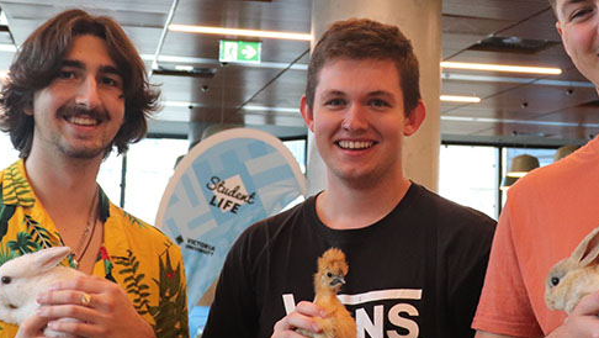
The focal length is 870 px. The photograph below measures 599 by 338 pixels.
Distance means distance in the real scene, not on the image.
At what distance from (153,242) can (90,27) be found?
49 cm

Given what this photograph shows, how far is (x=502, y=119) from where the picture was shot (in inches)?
600

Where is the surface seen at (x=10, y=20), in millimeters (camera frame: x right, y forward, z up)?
(-3023, 9542, 1573)

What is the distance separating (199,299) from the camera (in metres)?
4.21

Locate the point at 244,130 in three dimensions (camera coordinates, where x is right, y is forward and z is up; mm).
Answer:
(-261, 4266, 189)

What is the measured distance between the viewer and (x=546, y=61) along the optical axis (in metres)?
10.1

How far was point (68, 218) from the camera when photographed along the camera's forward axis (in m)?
1.92

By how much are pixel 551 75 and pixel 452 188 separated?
8.42 m

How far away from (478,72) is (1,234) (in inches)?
382

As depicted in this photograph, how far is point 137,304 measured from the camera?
1887 millimetres

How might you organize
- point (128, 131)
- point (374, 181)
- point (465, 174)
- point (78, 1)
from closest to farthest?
point (374, 181), point (128, 131), point (78, 1), point (465, 174)

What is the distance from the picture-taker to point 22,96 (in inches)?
77.3

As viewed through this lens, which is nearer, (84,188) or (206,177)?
(84,188)

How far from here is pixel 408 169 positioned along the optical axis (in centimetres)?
686

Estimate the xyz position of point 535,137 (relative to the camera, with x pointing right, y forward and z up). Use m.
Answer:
(5.03, 18.15, 0.66)

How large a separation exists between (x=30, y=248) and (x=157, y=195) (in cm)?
1788

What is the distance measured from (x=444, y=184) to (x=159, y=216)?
15335mm

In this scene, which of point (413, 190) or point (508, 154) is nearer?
point (413, 190)

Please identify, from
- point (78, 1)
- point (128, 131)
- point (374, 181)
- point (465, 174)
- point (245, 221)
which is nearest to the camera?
point (374, 181)

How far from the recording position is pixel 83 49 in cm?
192

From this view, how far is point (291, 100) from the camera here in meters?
14.1

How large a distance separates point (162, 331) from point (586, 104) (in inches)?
479
